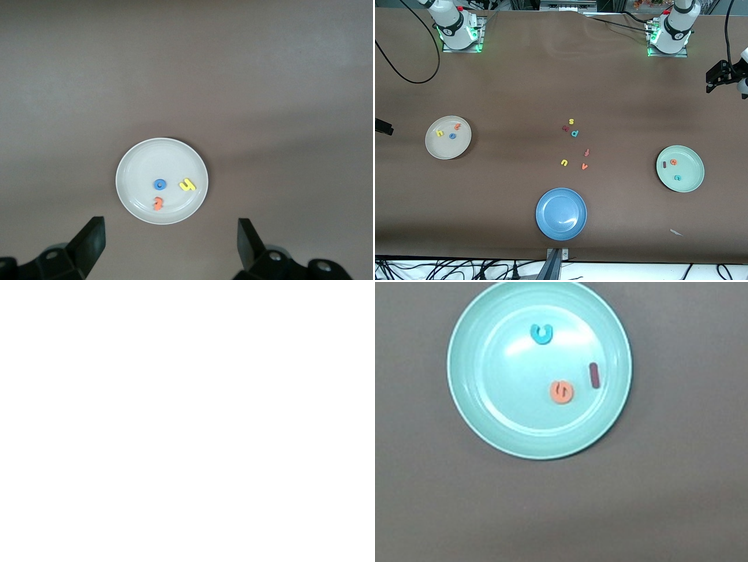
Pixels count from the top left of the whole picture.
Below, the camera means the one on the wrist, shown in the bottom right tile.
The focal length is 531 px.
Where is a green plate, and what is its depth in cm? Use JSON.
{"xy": [482, 398], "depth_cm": 58.4}
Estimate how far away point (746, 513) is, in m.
0.607
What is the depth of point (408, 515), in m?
0.604
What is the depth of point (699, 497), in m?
0.605
